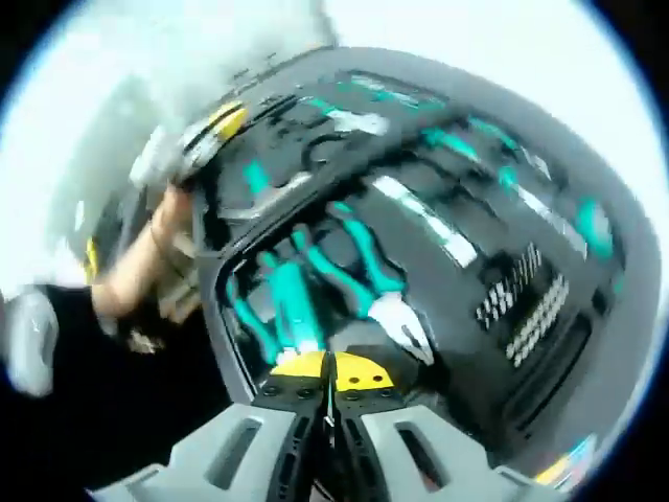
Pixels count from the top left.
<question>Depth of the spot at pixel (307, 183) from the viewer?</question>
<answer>Roughly 21.2 centimeters.</answer>
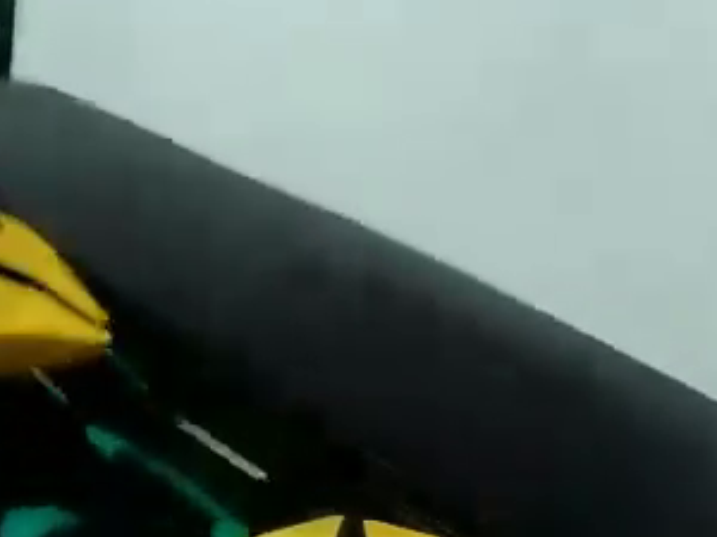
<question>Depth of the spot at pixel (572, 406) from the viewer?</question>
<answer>Roughly 23.9 centimeters.</answer>
